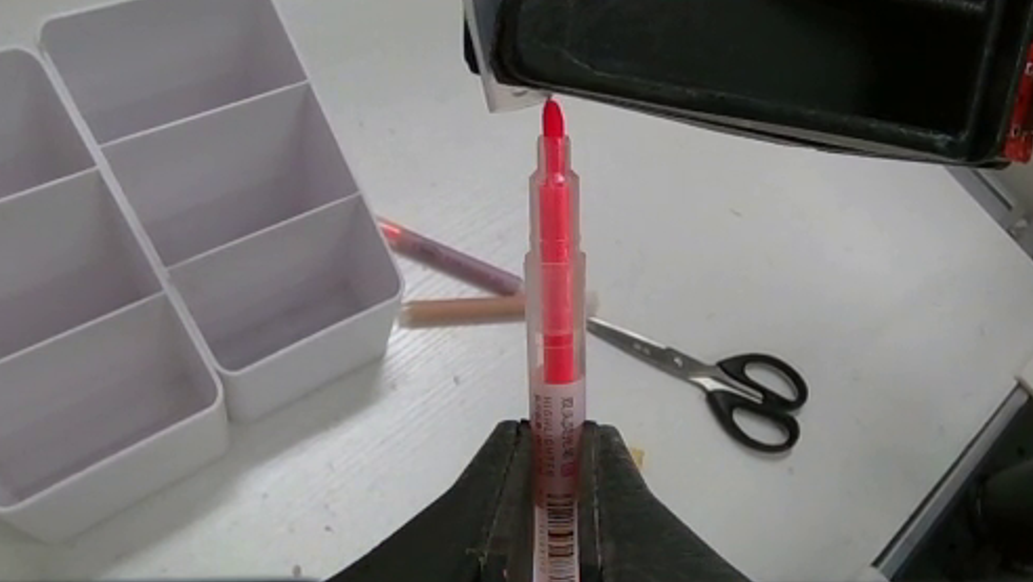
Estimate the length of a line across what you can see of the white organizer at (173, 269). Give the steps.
Physical span ≈ 18.5 cm
Opposite edges: (22, 52), (212, 459)
Apparent span = sqrt((212 - 22)^2 + (459 - 52)^2) = 449 px
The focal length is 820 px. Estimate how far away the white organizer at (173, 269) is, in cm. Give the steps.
Depth = focal length * physical span / apparent span = 820 * 18.5 / 449 = 33.8 cm
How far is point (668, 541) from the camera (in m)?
0.090
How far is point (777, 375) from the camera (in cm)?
52.5
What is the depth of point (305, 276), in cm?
41.2
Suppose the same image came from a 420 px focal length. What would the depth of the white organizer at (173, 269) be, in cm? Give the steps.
Depth = focal length * physical span / apparent span = 420 * 18.5 / 449 = 17.3 cm
